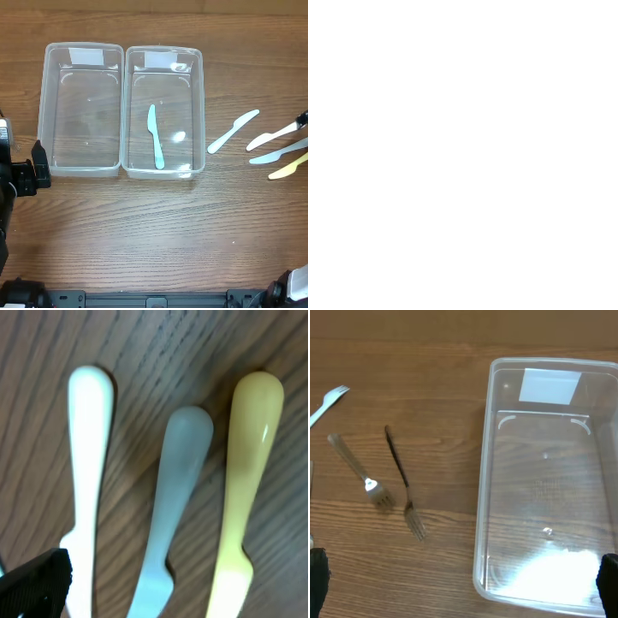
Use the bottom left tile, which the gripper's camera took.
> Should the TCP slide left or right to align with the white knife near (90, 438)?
left
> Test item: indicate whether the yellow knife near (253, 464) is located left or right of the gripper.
right
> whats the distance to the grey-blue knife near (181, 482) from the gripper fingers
approx. 5.7 centimeters
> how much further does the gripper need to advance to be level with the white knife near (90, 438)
approx. 6.3 centimeters
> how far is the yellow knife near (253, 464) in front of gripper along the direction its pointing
approx. 5.0 centimeters
